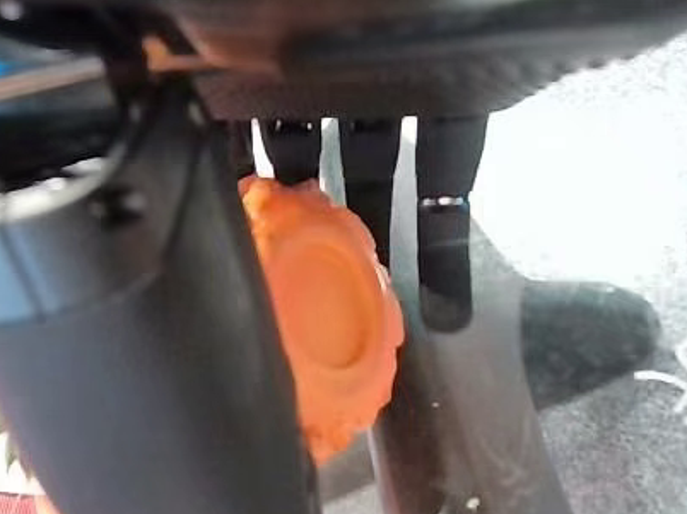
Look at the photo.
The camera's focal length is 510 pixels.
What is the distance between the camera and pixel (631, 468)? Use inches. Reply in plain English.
In this image, the depth of pixel (631, 468) is roughly 4.7 in.

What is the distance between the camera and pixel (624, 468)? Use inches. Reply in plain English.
In this image, the depth of pixel (624, 468) is roughly 4.7 in.

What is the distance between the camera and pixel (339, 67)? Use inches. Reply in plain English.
In this image, the depth of pixel (339, 67) is roughly 2.3 in.

